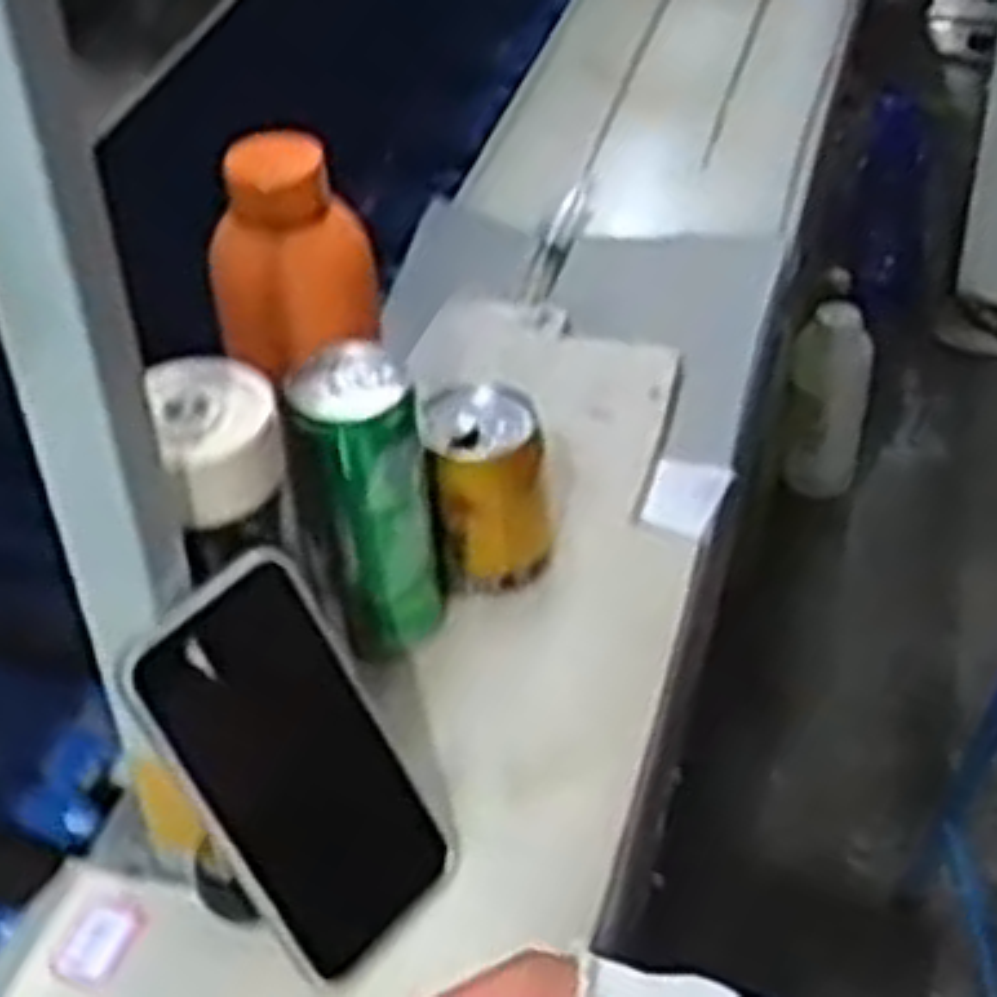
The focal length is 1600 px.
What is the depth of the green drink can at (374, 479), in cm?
72.9
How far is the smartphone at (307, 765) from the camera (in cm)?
62.5
